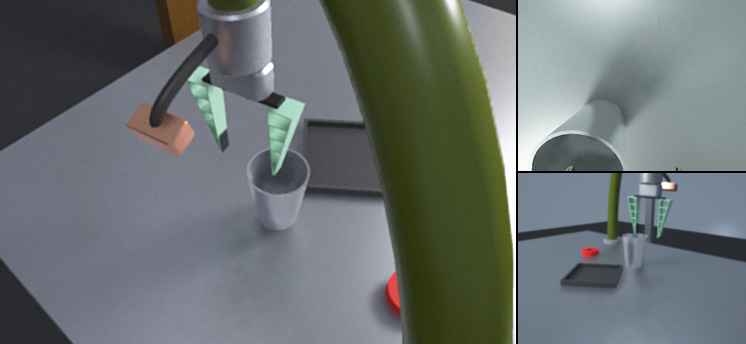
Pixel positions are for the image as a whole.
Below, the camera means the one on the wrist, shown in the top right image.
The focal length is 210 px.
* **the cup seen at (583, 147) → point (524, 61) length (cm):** 14
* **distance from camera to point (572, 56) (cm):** 27
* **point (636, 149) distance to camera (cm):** 30
